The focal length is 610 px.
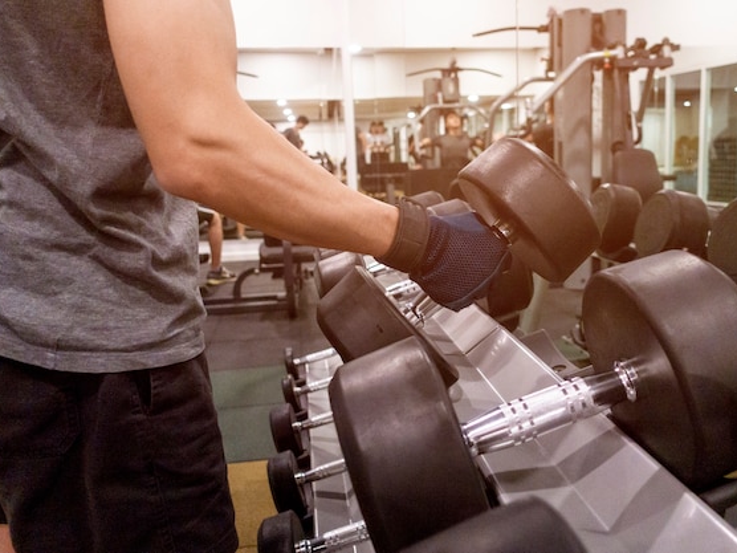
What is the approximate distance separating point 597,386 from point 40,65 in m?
0.79

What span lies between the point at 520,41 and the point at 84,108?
19.3ft

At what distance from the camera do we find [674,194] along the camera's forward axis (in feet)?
7.13

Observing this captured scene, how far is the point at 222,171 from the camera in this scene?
24.6 inches

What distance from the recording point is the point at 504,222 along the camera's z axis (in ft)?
3.10

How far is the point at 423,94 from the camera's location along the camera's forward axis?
6416mm

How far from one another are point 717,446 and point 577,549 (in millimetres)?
353

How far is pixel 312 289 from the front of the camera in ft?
17.0

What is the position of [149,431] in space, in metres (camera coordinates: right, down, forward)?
(-0.25, 0.18, 0.71)

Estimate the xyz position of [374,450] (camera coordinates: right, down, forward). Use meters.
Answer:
(0.01, 0.18, 0.62)

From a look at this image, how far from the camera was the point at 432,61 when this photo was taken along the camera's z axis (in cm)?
609

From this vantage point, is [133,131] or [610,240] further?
[610,240]

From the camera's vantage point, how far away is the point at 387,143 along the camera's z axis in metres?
6.24

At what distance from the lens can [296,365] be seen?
219 centimetres

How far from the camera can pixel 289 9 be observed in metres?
5.72

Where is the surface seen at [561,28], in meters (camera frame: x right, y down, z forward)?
(1.30, -1.67, 4.11)

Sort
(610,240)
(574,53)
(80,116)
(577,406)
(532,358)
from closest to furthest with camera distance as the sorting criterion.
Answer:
(80,116), (577,406), (532,358), (610,240), (574,53)

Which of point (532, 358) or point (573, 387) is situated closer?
point (573, 387)

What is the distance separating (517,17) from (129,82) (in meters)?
5.37

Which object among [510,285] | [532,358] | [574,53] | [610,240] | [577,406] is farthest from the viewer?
[574,53]

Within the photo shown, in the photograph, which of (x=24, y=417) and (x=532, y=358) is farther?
(x=532, y=358)

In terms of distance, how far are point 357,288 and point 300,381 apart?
1.08 m

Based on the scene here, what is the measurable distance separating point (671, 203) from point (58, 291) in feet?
6.74
